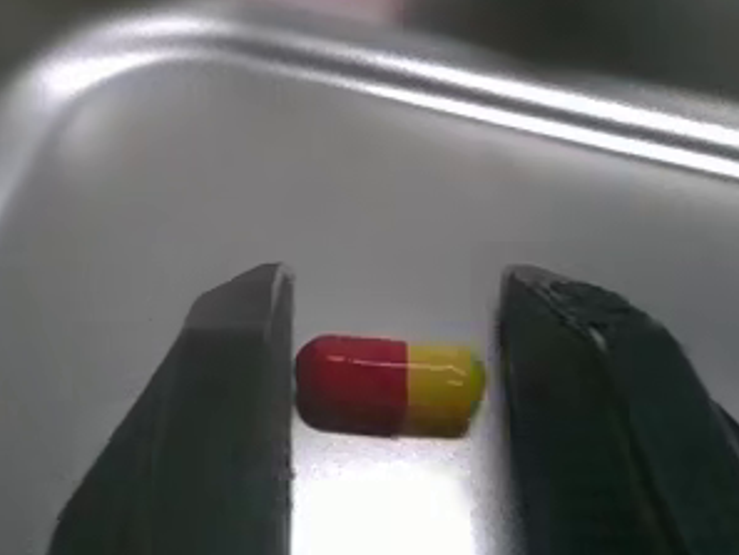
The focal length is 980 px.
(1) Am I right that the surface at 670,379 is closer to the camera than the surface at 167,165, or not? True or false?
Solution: True.
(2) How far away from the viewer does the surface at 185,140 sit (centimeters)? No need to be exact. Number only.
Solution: 11
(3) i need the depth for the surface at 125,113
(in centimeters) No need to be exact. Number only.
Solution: 12
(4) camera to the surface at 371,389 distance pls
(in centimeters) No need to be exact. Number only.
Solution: 9
